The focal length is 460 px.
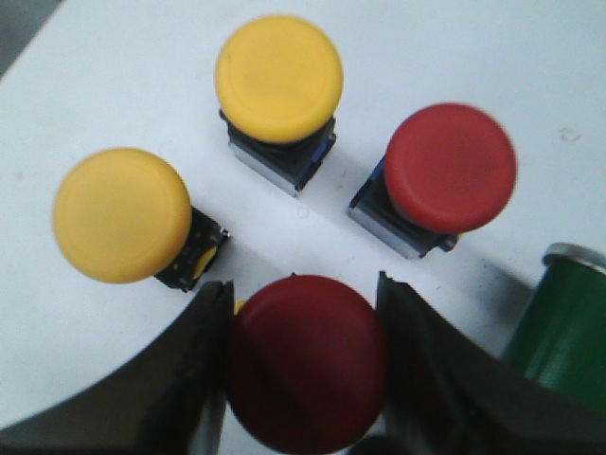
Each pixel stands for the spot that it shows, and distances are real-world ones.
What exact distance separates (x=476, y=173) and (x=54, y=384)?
0.18 metres

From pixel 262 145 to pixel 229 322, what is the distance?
0.07 meters

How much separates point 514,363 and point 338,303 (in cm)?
6.4

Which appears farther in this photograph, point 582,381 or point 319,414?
point 582,381

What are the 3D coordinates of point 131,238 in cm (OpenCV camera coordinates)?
(-4.7, 0.9, 12.8)

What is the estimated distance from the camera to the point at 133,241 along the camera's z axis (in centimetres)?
12.8

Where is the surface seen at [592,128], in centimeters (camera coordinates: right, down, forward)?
(13.5, -3.6, 21.9)

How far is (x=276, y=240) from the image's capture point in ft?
0.67

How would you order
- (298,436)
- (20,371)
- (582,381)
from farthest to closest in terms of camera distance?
(20,371), (582,381), (298,436)

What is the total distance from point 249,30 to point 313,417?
0.352ft

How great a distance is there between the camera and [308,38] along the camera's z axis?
0.14m

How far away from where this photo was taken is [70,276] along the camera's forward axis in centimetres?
19.9

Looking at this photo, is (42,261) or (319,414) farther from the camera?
(42,261)

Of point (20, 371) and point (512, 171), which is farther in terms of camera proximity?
point (20, 371)

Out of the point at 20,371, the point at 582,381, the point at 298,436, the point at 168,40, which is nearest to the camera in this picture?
the point at 298,436

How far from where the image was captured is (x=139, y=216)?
0.424 feet

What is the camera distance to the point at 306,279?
113 millimetres

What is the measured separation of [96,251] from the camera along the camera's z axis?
12.7 cm

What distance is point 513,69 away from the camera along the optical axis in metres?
0.22

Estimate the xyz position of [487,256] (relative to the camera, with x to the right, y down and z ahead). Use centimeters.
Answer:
(8.1, 2.2, 20.6)

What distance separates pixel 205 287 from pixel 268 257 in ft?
0.30

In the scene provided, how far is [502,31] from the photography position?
0.23 metres

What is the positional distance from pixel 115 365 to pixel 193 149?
9.8cm
